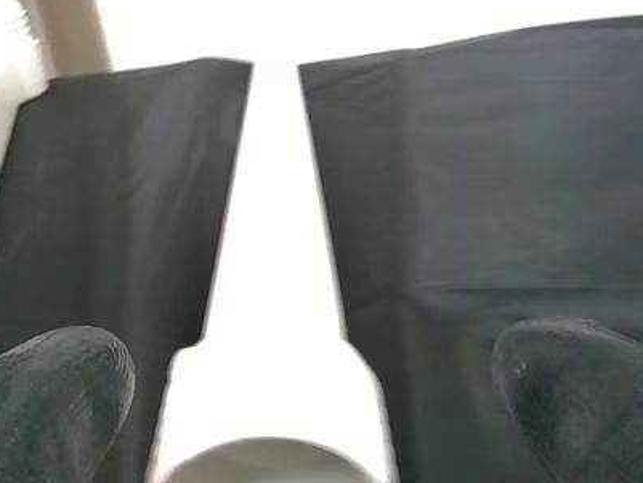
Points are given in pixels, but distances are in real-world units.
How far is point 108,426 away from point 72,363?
15 mm

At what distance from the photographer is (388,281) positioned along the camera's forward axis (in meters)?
0.21

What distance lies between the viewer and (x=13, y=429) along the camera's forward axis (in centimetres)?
6.3

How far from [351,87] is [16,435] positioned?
0.32m

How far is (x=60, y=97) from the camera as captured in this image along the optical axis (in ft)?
1.21

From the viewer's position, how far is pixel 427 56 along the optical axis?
15.26 inches

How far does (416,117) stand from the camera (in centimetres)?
32.0

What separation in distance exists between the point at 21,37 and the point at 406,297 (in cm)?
32.6

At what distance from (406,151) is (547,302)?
0.11 meters

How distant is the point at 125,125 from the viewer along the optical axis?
1.043 ft

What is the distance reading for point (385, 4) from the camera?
42.9 centimetres

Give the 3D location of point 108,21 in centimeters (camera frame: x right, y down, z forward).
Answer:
(-14.5, -14.9, 43.7)

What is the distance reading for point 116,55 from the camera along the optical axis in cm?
44.6

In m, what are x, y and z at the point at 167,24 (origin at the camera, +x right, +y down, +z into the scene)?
(-0.104, -0.145, 0.439)

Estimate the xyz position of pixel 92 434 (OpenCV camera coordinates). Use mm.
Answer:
(-30, 25, 81)

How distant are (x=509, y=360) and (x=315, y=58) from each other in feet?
1.21

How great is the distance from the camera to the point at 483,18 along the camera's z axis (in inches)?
17.13

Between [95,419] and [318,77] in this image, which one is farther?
[318,77]

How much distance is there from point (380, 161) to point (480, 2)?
20.4 centimetres
